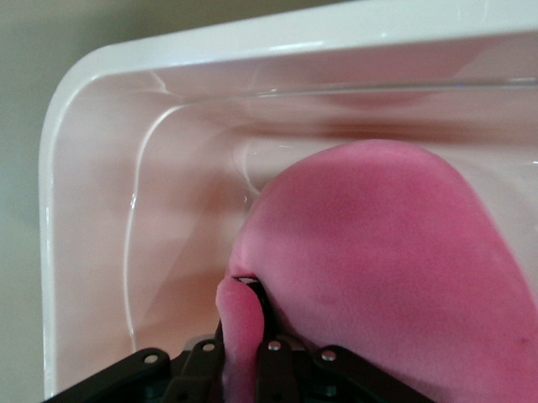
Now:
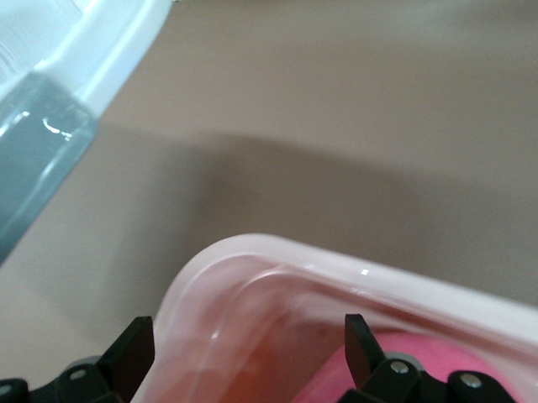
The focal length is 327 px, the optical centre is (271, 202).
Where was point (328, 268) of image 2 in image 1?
[168, 55]
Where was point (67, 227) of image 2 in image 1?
[23, 155]
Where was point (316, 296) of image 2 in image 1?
[263, 144]
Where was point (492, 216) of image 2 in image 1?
out of view
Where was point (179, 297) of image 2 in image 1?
[51, 164]
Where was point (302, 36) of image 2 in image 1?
out of view
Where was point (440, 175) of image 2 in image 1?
out of view
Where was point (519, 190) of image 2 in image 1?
out of view
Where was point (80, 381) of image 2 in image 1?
on the gripper
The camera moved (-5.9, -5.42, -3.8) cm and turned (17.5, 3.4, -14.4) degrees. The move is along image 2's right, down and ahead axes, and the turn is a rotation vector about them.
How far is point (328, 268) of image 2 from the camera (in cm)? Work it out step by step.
Same point in image 1: (168, 55)
Lens distortion: small
With the camera's turn undone = (168, 55) rotated by (-17.5, -3.4, 14.4) degrees = (182, 140)
Disparity in x = 182 - 328 = -146 px
Pixels from centre = 182 - 271 = -89 px
Depth = (focal length × move right - pixels from centre × move ahead) / disparity = (327 × (-5.9) - (-89) × (-3.8)) / (-146) = (-1929.3 - 338.2) / (-146) = -2267.5 / (-146) = 15.5 cm
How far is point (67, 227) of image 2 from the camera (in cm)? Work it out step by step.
Same point in image 1: (23, 155)
Lens distortion: small
With the camera's turn undone = (23, 155) rotated by (-17.5, -3.4, 14.4) degrees = (6, 190)
Disparity in x = 6 - 67 = -61 px
Pixels from centre = 6 - 271 = -265 px
Depth = (focal length × move right - pixels from centre × move ahead) / disparity = (327 × (-5.9) - (-265) × (-3.8)) / (-61) = (-1929.3 - 1007) / (-61) = -2936.3 / (-61) = 48.1 cm
